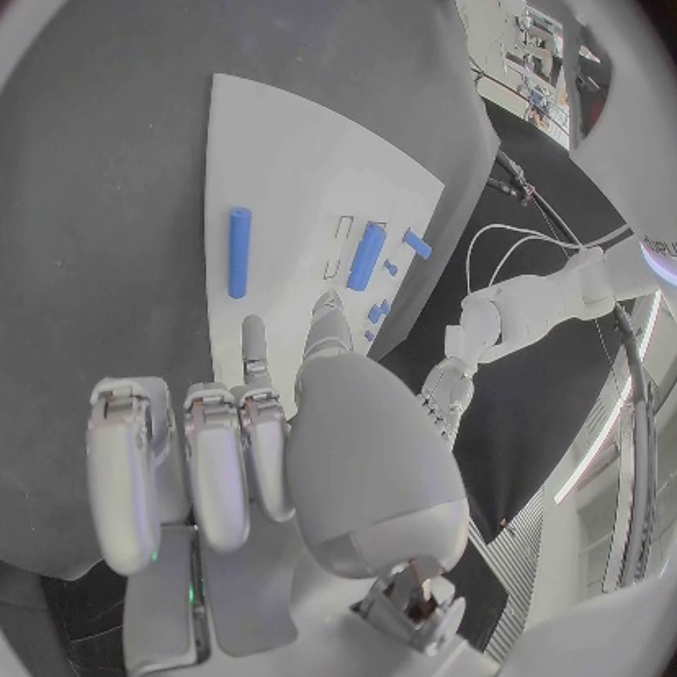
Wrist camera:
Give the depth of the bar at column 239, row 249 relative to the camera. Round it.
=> approx. 13 centimetres
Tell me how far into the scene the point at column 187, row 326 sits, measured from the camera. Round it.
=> approx. 14 centimetres
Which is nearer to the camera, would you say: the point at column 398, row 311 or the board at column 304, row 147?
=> the board at column 304, row 147
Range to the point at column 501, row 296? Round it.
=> approx. 36 centimetres
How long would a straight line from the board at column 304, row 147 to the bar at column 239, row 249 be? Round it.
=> approx. 8 centimetres
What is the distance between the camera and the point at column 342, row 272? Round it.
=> approx. 24 centimetres
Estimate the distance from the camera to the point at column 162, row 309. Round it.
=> approx. 12 centimetres
